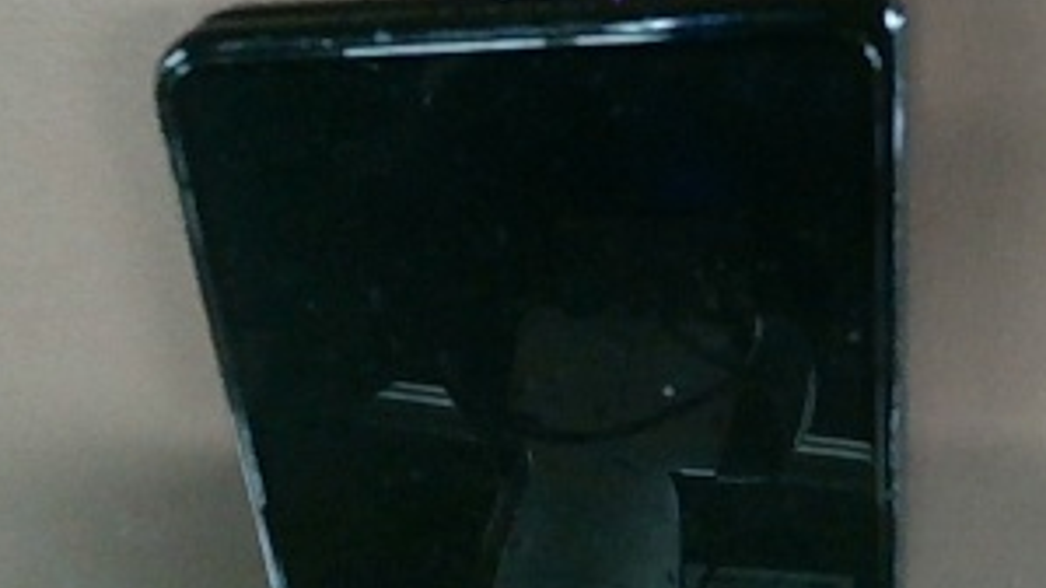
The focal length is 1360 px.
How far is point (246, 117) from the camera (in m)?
0.128
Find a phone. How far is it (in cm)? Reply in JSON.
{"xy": [550, 250], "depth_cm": 13.3}
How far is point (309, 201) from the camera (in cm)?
13.1
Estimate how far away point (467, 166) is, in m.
0.129
